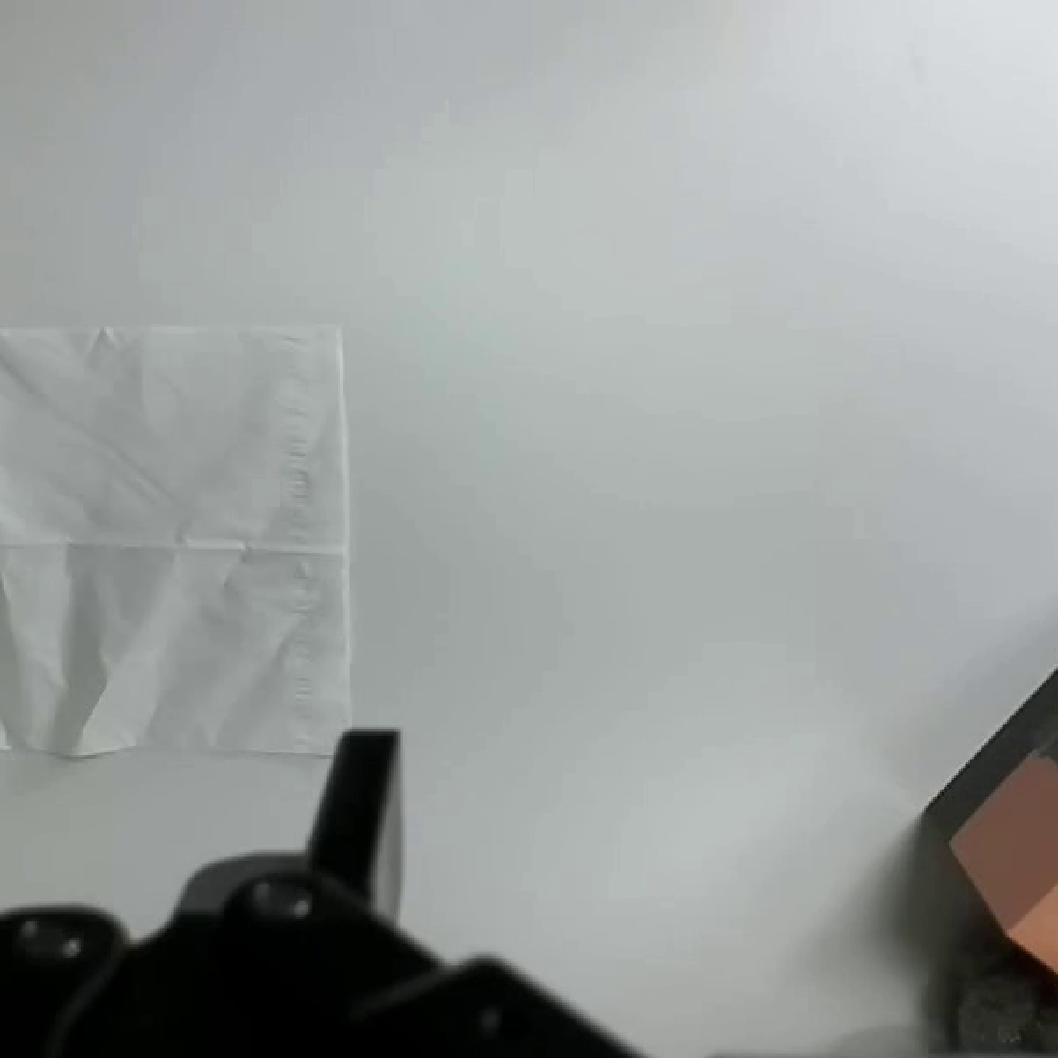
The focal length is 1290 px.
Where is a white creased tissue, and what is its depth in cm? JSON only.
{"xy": [134, 546], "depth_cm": 61.6}
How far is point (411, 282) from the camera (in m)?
0.58
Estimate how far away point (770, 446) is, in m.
0.59
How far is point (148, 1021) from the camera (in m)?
0.11
